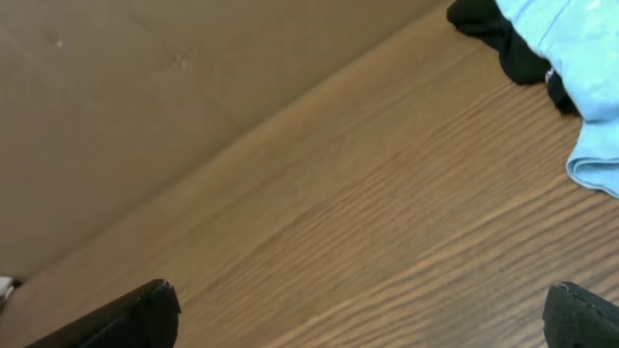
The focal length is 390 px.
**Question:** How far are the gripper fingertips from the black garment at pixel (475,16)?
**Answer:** around 41.3 centimeters

